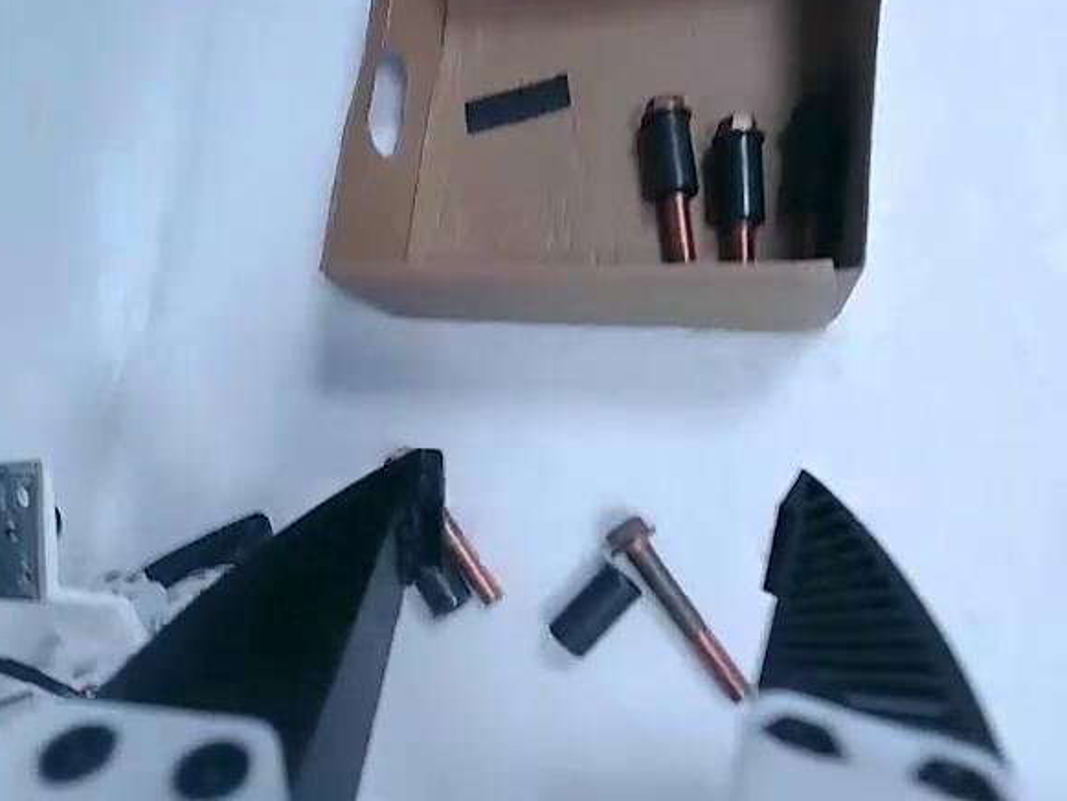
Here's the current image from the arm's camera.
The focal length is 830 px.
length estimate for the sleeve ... 36mm
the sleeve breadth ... 16mm
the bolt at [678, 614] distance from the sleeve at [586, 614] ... 33mm
